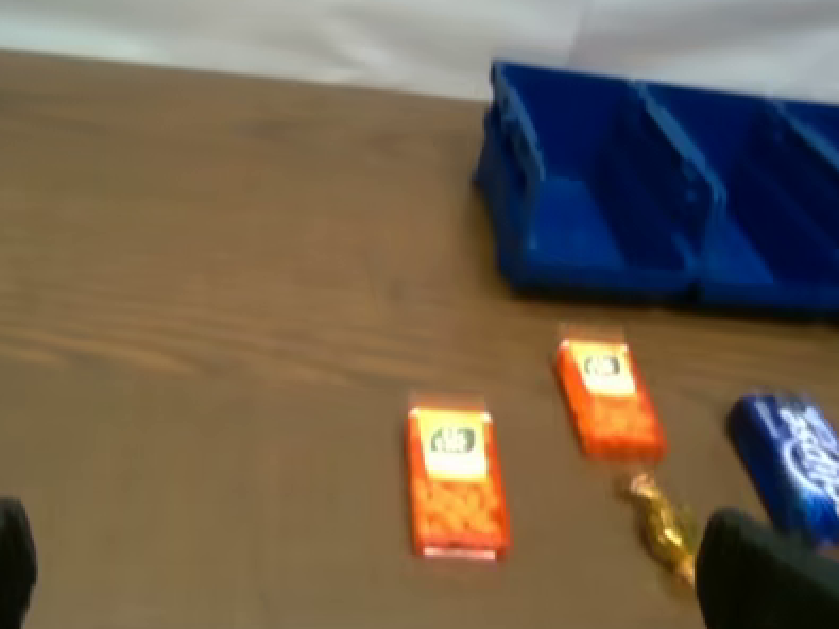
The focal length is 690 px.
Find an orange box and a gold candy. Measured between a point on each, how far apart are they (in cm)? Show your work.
Orange box: at (453, 449), depth ≈ 29.4 cm
Gold candy: at (665, 521), depth ≈ 28.4 cm
Difference across the image ≈ 9.1 cm
Depth difference = 29.4 − 28.4 = 1.0 cm
Distance = √(difference across the image² + depth difference²) = √(9.1² + 1.0²) = 9.2 cm
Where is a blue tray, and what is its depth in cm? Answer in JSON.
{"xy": [674, 194], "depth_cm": 39.1}
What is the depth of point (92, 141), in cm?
48.2
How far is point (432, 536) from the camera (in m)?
0.27
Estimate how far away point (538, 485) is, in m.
0.30
